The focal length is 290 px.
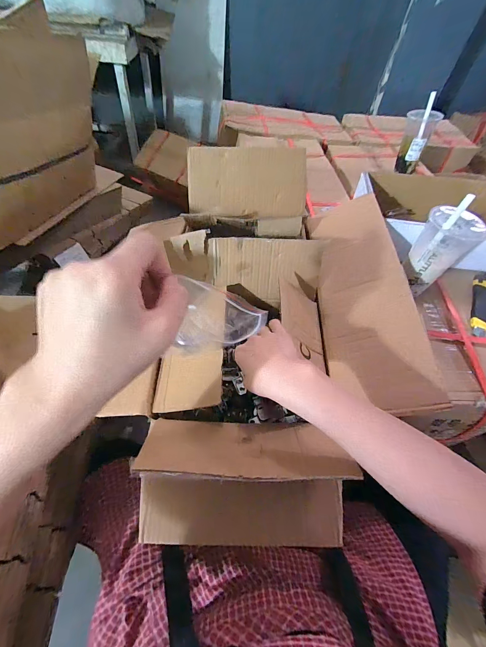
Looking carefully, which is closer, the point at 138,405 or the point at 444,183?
the point at 138,405

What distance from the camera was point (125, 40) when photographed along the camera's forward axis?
5.369 feet

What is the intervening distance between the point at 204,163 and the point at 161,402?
52.3 cm

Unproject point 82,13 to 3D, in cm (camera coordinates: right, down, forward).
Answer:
(-87.5, -168.7, 159.6)

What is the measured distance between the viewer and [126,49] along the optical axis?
1.66 meters

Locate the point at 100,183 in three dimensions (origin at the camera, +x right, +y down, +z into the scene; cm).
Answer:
(-44.0, -43.2, 89.2)

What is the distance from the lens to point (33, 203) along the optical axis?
66.1cm

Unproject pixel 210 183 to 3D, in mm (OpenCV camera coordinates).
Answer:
(-76, -318, 666)

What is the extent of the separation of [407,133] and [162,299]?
108.3 centimetres

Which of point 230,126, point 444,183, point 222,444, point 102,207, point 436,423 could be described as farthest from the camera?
point 230,126

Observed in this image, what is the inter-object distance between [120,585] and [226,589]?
0.16 m

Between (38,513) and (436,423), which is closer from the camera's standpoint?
(38,513)

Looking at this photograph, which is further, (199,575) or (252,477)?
(199,575)

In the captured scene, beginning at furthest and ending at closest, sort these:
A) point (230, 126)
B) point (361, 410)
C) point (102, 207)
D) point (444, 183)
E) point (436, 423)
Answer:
point (230, 126) > point (102, 207) > point (444, 183) > point (436, 423) > point (361, 410)

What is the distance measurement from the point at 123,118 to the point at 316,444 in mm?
2278

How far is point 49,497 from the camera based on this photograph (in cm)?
43.9

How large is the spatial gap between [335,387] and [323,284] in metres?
0.30

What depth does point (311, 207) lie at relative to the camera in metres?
0.79

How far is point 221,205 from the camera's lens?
0.68 m

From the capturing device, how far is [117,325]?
17.4 cm

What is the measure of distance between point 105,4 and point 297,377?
2420 millimetres

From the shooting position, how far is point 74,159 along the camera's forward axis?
76.3 centimetres

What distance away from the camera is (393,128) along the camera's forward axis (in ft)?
4.16
